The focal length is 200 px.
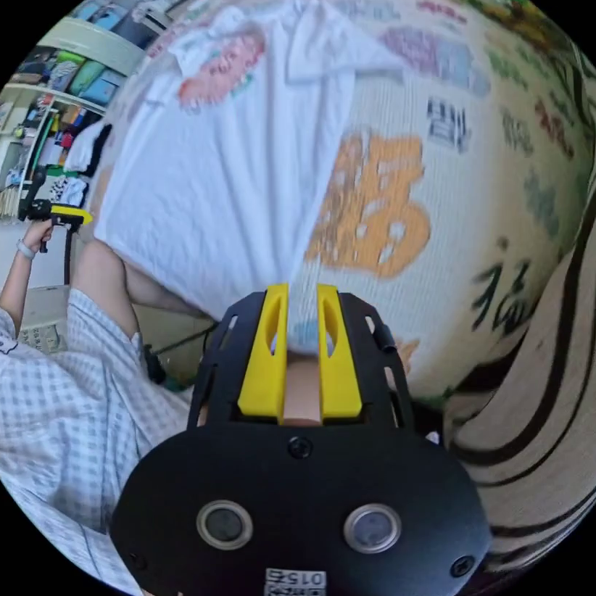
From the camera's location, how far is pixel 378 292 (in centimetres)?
21.0

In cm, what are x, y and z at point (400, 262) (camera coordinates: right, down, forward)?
(10.7, -3.7, 19.4)

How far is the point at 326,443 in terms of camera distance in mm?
46

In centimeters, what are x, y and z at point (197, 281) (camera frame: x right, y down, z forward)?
(-14.7, -2.3, 27.8)

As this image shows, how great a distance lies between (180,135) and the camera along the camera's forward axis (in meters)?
0.241

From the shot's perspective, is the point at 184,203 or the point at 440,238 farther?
the point at 184,203

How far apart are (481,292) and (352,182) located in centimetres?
18.7

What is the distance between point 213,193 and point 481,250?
1.078ft

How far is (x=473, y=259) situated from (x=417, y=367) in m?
0.136

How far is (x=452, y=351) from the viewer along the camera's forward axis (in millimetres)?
189

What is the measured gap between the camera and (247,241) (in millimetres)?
237

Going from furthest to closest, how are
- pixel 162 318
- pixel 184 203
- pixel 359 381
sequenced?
pixel 162 318 → pixel 184 203 → pixel 359 381

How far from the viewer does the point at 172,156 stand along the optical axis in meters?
0.252

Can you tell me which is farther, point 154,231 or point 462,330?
point 154,231

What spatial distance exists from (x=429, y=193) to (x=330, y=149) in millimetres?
118

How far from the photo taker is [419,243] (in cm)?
18.3

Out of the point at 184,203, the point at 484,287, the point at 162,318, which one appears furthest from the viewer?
the point at 162,318

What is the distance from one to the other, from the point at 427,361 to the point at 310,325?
14.5 centimetres

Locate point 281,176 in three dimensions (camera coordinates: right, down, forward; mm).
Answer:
(-20, -141, 212)

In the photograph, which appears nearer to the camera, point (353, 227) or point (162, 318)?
point (353, 227)

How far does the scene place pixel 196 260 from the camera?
0.871ft

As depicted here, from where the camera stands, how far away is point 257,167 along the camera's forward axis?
213 mm

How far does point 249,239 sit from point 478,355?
31.1 centimetres
